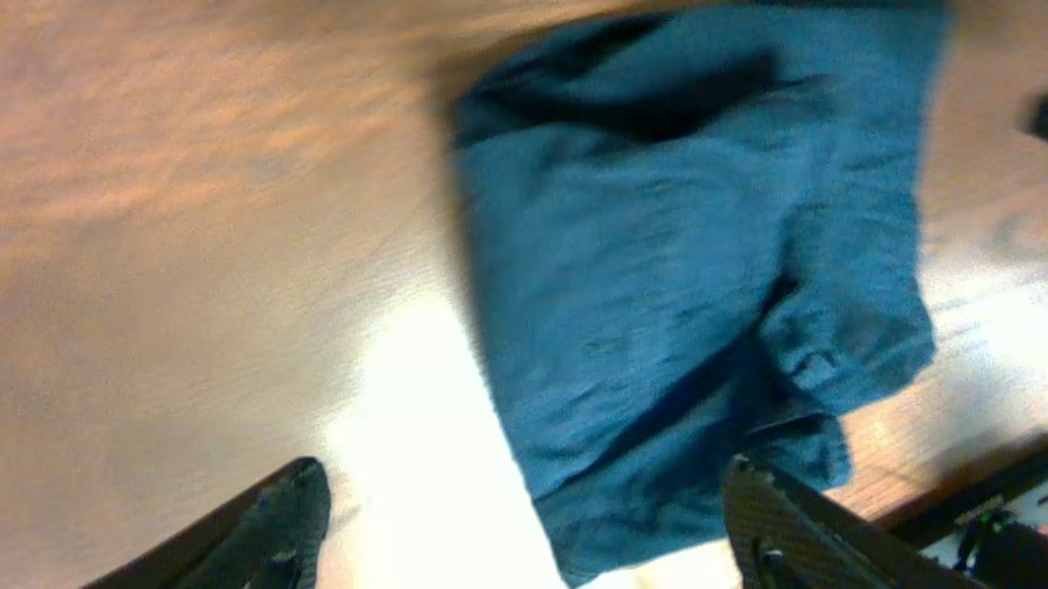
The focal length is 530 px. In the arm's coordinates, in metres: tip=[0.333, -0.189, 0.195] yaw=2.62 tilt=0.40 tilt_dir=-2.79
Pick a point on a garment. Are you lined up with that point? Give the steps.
Garment: pixel (690, 141)
Spot straight below the gripper: (428, 299)
Error right in the picture ~ 0.102 m
Error up in the picture ~ 0.078 m
Picture right, in the arm's axes = (cos(yaw), sin(yaw)) = (cos(2.62), sin(2.62)) = (-0.867, 0.498)
Picture up, in the arm's axes = (-sin(yaw), cos(yaw)) = (-0.498, -0.867)
Move = error right * picture right + error up * picture up = 0.102 * (-0.867, 0.498) + 0.078 * (-0.498, -0.867) = (-0.127, -0.017) m
New position = tip + move = (0.333, -0.189) + (-0.127, -0.017) = (0.206, -0.206) m
Distance to move = sqrt((-0.127)**2 + (-0.017)**2) = 0.128 m
Lined up (within 0.02 m)? 0.128 >= 0.02, so no
